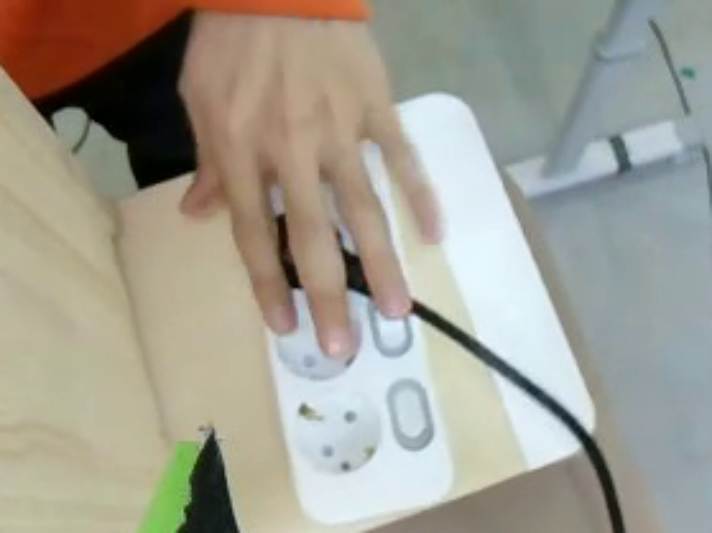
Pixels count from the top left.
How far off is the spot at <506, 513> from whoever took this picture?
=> I'd estimate 47.4 centimeters.
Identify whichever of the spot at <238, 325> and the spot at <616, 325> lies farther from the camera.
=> I'd go with the spot at <616, 325>.
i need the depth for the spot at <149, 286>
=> Close to 46.3 centimeters.
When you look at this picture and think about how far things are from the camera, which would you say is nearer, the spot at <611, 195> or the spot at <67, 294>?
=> The spot at <67, 294> is closest.
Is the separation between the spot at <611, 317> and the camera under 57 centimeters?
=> No.
